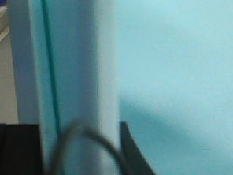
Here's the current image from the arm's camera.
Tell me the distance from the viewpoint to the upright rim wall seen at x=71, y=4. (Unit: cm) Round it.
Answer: 8
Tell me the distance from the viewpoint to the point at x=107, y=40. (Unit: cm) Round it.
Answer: 8
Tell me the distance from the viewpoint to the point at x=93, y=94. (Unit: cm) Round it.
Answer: 8
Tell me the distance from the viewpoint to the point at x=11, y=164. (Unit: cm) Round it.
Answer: 9
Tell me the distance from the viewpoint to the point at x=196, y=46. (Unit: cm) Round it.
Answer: 22
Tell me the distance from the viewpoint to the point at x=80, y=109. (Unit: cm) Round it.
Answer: 9
